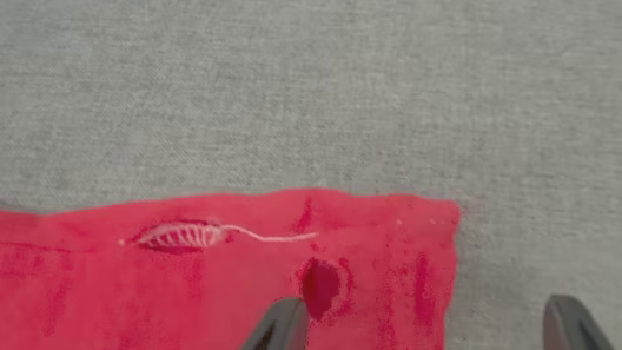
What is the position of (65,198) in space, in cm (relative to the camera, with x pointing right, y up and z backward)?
(-6.8, -0.7, -17.9)

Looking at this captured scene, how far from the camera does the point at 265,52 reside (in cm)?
20.1

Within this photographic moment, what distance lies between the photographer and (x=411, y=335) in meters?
0.134

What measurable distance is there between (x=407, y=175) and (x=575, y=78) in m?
0.066

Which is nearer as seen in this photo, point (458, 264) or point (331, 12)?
point (458, 264)

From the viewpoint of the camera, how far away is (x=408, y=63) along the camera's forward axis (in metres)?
0.191

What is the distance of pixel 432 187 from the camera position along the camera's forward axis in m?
0.165

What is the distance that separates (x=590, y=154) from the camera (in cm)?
16.4

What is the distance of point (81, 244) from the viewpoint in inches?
6.28

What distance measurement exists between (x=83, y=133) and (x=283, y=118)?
0.198 ft

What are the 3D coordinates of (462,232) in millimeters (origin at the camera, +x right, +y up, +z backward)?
(42, -16, -156)

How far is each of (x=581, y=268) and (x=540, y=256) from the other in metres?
0.011

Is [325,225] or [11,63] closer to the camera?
[325,225]

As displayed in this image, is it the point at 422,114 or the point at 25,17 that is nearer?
the point at 422,114

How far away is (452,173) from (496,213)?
0.018 m

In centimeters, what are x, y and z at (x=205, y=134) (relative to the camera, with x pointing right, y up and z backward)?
(-3.0, 1.2, -18.5)

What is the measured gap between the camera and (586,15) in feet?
0.635

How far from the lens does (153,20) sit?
0.707ft

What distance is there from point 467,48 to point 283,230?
0.295ft

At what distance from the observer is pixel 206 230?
156 mm

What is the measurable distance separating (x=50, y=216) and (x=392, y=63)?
109 millimetres
